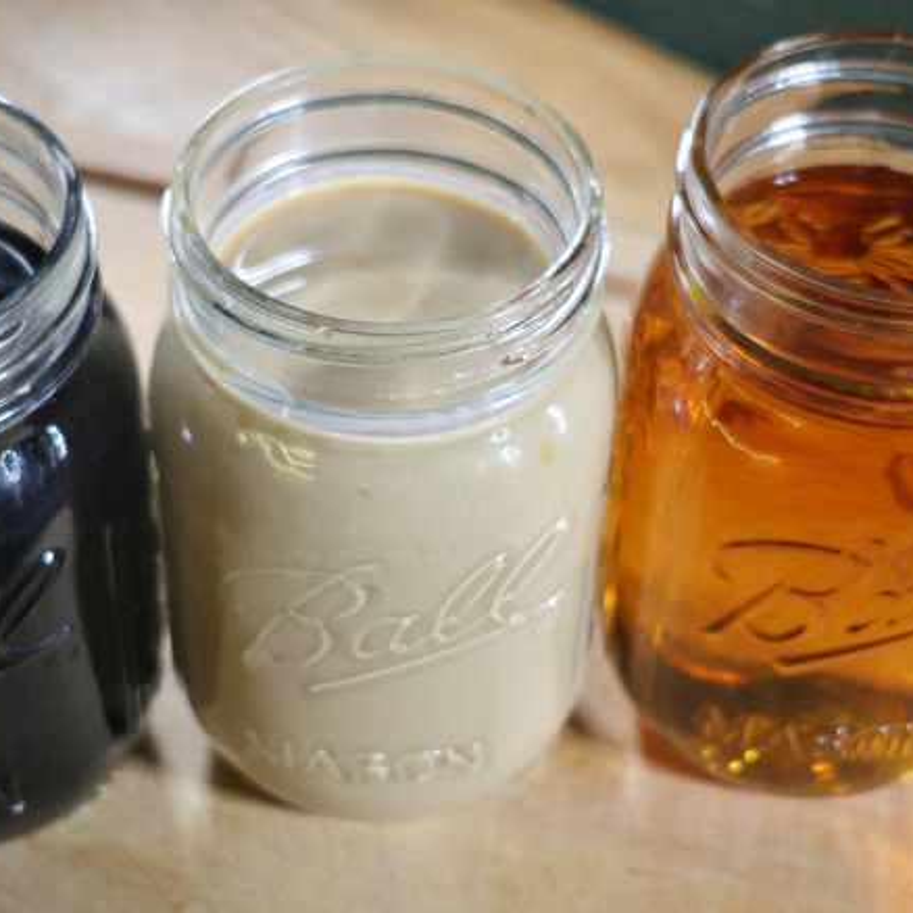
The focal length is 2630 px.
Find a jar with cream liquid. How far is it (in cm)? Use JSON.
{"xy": [382, 430], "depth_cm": 41.8}
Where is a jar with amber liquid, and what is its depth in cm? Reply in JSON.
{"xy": [853, 409], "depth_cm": 43.1}
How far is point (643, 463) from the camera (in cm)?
46.8
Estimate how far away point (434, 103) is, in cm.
46.2
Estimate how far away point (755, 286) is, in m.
0.425
